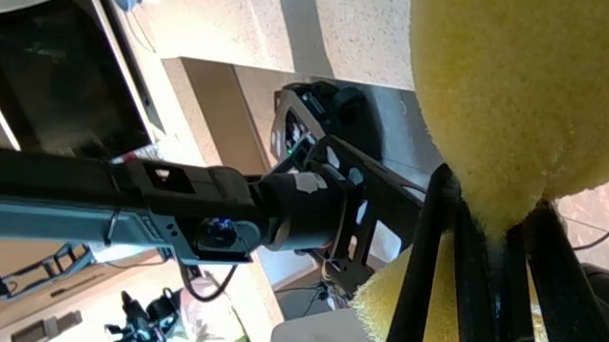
**Question:** which of the spot at pixel column 138, row 72 and the spot at pixel column 45, row 310 does the camera see from farther away
**Answer:** The spot at pixel column 45, row 310

**Question:** depth of the spot at pixel column 184, row 128
**Answer:** 1.5 m

**Question:** Camera distance of the spot at pixel column 27, row 19?
**Answer:** 1.5 m

**Question:** depth of the spot at pixel column 68, row 2
**Answer:** 1.5 m

